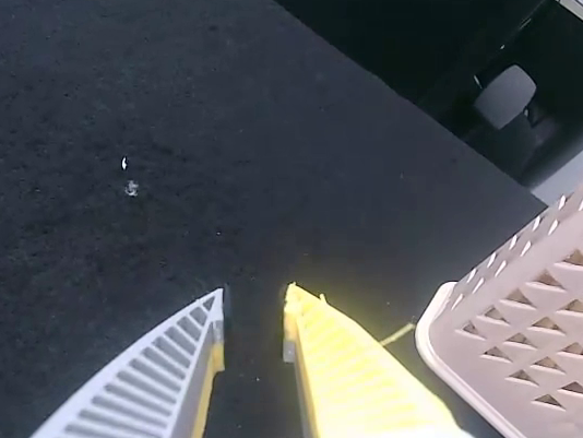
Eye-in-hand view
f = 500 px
- What's the camera's distance to pixel (155, 358)?
- approx. 10.8 cm
- Taking depth into account, what's the distance between pixel (114, 10) and pixel (155, 358)?
- approx. 29.5 cm
- How much distance separates the camera from pixel (114, 10)?
- approx. 33.3 cm
- Could you check if pixel (75, 95) is closer to the camera than 41 cm?
- yes
